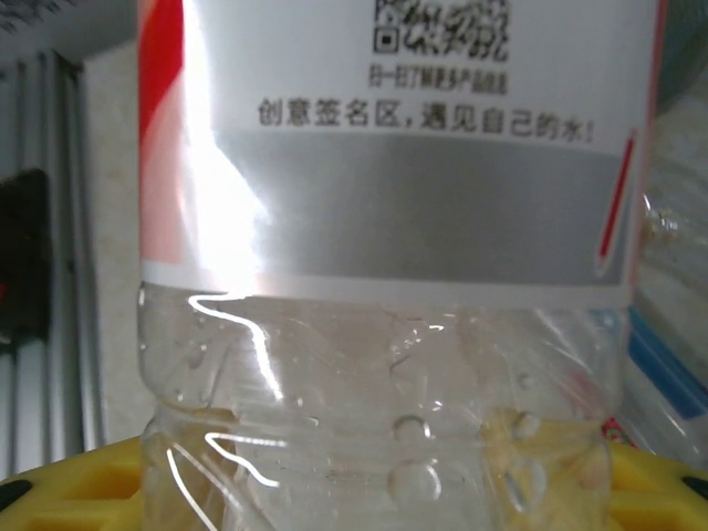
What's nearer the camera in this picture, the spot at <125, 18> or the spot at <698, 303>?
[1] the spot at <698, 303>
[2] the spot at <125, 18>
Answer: [1] the spot at <698, 303>
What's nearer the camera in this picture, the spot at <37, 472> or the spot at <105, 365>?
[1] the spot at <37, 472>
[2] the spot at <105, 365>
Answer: [1] the spot at <37, 472>
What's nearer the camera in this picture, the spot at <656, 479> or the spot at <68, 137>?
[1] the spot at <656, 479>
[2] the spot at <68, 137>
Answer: [1] the spot at <656, 479>
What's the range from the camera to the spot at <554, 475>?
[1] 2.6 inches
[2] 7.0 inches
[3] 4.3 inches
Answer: [1] 2.6 inches
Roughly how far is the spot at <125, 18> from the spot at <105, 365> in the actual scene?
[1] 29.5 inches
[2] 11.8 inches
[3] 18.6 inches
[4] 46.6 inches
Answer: [3] 18.6 inches
